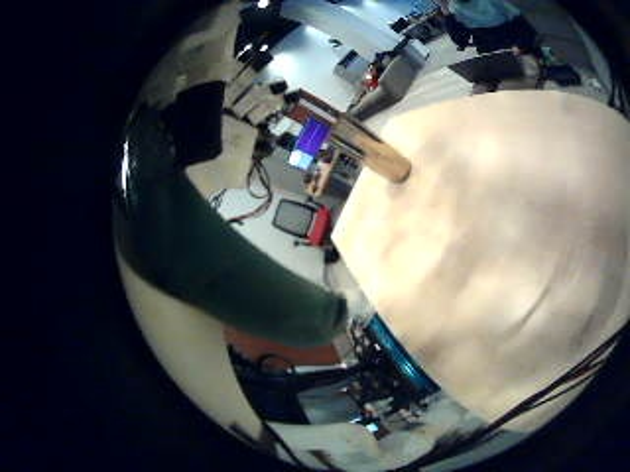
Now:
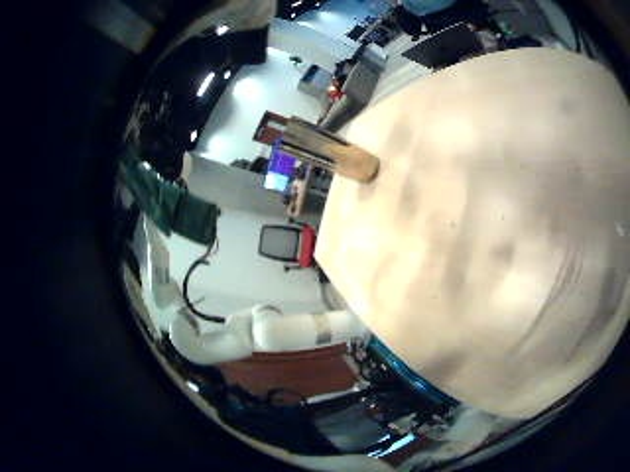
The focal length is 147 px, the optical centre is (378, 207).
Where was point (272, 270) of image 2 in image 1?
[282, 242]
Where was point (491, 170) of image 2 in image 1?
[507, 198]
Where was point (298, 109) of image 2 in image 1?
[331, 91]
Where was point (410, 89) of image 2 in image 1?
[450, 102]
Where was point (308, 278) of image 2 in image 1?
[314, 256]
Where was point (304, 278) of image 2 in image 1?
[310, 255]
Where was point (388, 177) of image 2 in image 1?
[417, 183]
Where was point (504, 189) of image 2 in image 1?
[514, 217]
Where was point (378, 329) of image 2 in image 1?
[382, 312]
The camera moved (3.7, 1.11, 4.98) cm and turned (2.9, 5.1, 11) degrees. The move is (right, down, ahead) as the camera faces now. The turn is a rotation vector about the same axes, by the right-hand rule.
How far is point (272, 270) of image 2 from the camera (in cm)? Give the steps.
In image 1: (282, 242)
Lens distortion: too large to triangulate
Depth by eye ≈ 163.7 cm
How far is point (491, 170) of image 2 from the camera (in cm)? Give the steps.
In image 1: (507, 198)
Lens distortion: too large to triangulate
Depth by eye ≈ 20.2 cm
